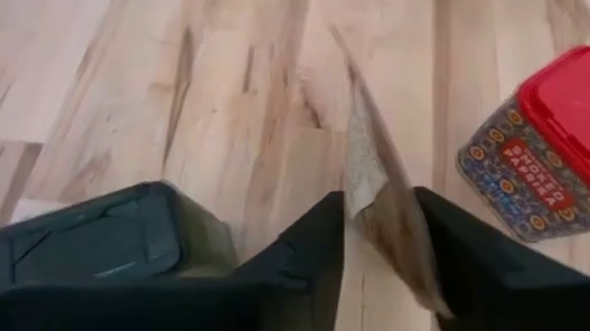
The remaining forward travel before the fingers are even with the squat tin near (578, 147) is 2.8 centimetres.
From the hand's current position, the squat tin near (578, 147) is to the right.
